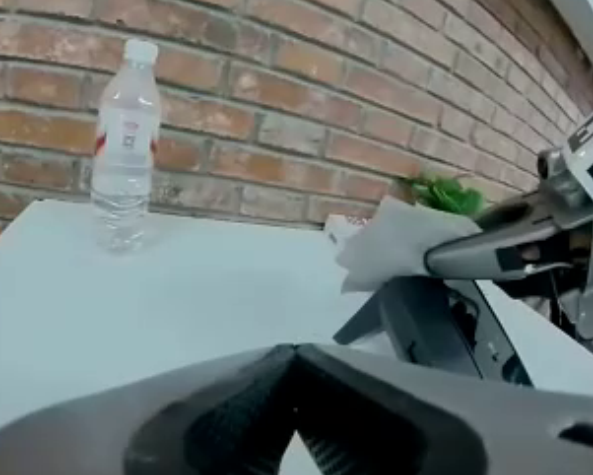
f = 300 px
When pixel (532, 328) and pixel (50, 276) are compared by camera distance, the farther is pixel (532, 328).
Looking through the camera, pixel (131, 255) is about 12.6 in away.
The nearer to the camera, of pixel (408, 152) and pixel (16, 294), is pixel (16, 294).
The camera is separated from pixel (310, 324) by 12.4 in.
Going straight from pixel (310, 324) to pixel (318, 318) covers 0.6 in.
The depth of pixel (318, 318) is 12.9 in.
Going straight from pixel (408, 152) to pixel (131, 255) covers 20.2 in.
